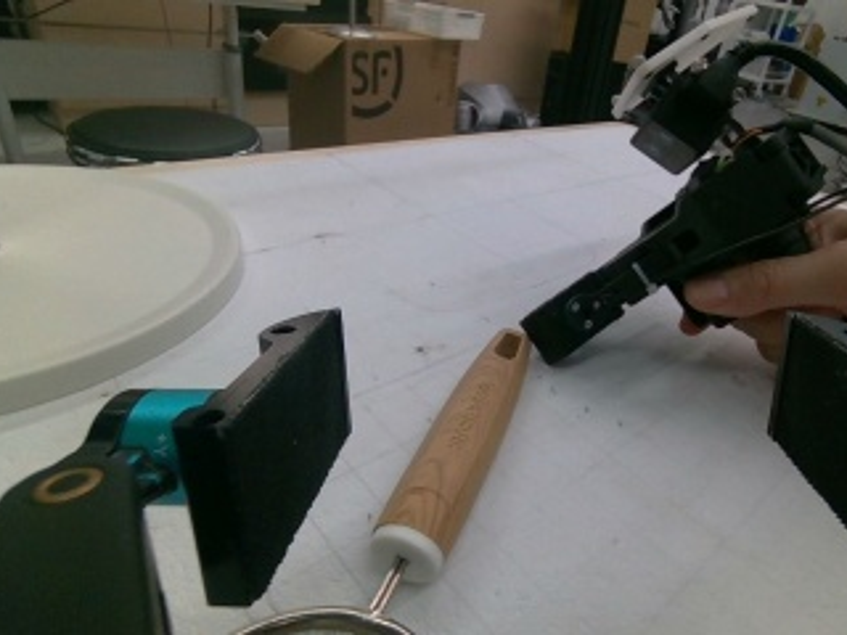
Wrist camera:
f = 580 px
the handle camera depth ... 18.0 cm
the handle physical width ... 2.2 cm
